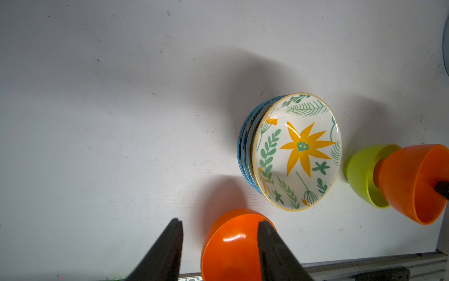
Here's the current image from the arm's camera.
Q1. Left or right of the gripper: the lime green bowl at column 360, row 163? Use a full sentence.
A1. To bring the tool in line with the lime green bowl at column 360, row 163, nudge it right.

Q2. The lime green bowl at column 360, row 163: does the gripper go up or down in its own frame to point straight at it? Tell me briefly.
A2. It's down.

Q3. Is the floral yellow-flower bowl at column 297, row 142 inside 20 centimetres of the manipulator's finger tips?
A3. yes

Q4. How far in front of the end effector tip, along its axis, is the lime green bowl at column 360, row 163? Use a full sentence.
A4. The forward offset of the lime green bowl at column 360, row 163 from the gripper's fingertips along the gripper's pointing direction is 16.6 centimetres.

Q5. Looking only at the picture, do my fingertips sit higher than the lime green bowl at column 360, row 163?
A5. No.

